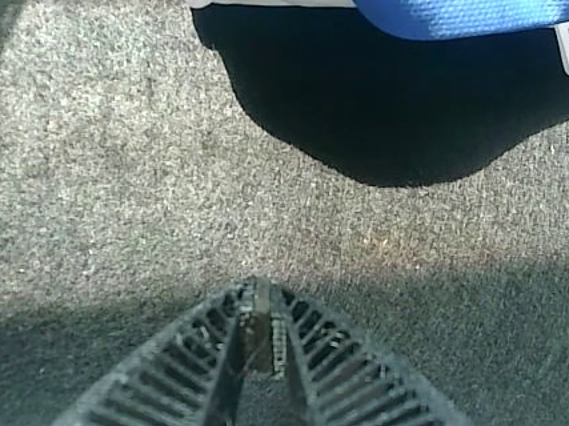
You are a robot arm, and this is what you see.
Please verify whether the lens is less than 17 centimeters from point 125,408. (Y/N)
Y
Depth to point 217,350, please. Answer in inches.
4.5 inches
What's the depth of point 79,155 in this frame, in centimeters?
16.1 centimeters
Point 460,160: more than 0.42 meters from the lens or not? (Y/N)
N
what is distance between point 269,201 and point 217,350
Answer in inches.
2.4 inches
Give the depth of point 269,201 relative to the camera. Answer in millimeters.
168 millimeters
